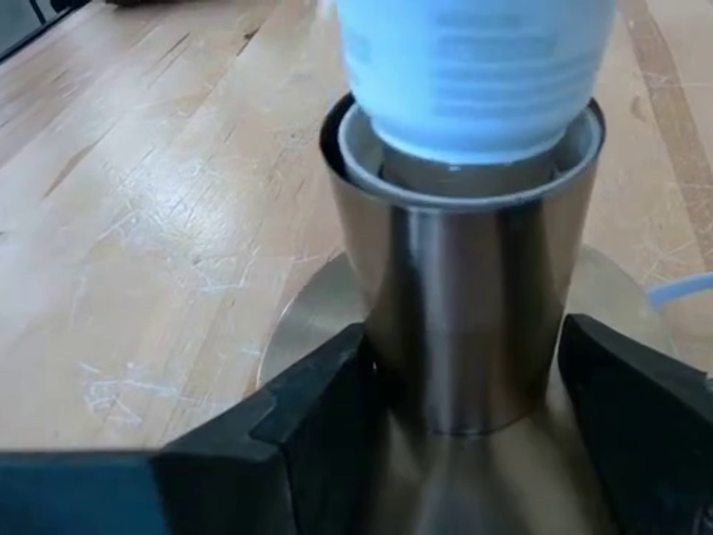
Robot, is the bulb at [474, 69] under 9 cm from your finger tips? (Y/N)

Y

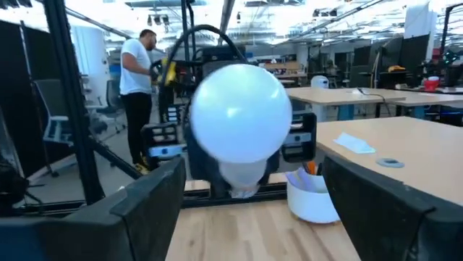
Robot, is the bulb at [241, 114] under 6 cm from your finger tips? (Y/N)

Y

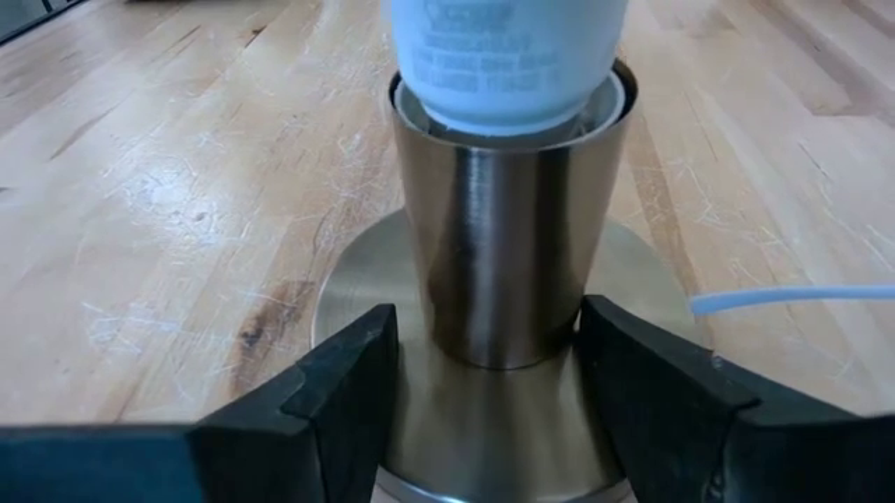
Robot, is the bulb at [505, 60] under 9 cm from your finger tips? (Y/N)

Y

